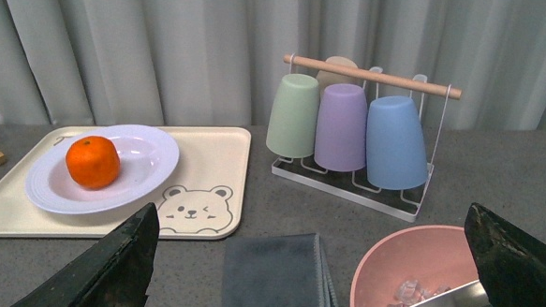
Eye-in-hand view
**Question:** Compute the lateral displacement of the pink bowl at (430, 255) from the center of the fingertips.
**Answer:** right 0.150 m

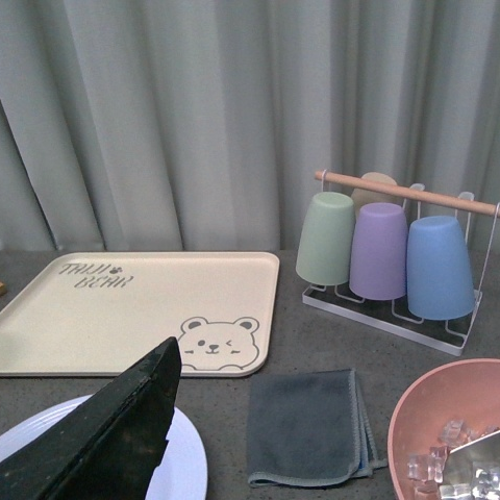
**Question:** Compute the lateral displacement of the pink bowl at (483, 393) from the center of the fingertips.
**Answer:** right 0.151 m

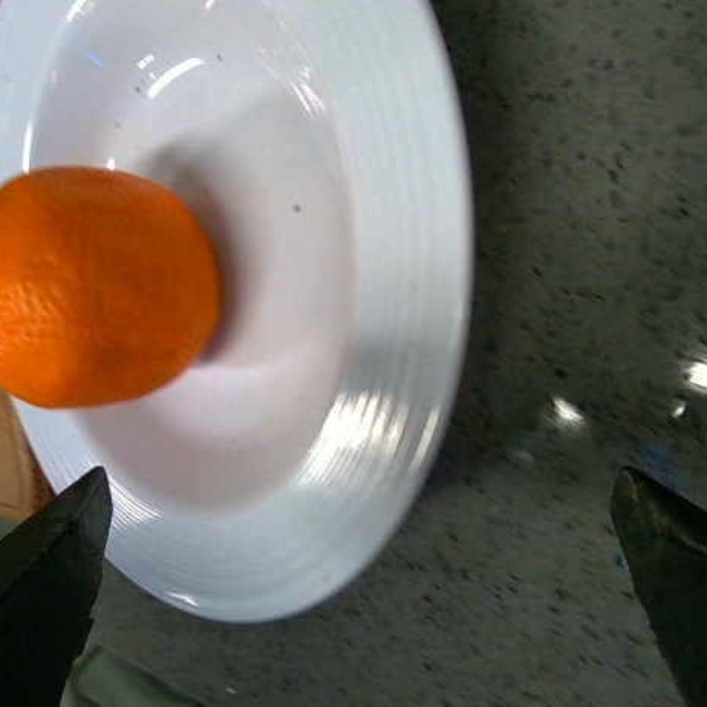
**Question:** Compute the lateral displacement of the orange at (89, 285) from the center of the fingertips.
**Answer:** left 0.061 m

